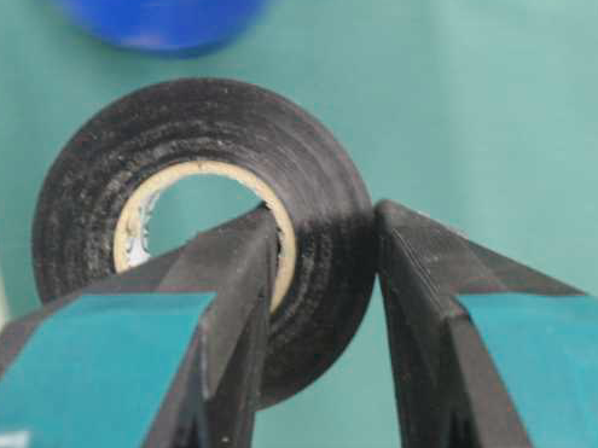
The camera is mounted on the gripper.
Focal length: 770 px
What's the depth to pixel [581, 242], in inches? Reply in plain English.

Roughly 9.5 inches.

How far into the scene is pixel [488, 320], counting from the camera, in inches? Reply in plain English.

Pixel [488, 320] sits about 3.3 inches away.

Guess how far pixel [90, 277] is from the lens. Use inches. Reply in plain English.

It's about 5.4 inches away.

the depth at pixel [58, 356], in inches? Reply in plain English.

Somewhere near 3.2 inches.

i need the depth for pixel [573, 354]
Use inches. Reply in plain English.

About 3.0 inches.

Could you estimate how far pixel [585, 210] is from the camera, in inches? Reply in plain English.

It's roughly 9.5 inches from the lens.

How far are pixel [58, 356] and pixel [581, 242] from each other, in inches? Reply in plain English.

Close to 7.8 inches.

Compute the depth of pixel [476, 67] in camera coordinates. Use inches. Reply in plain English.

It's about 9.5 inches away.

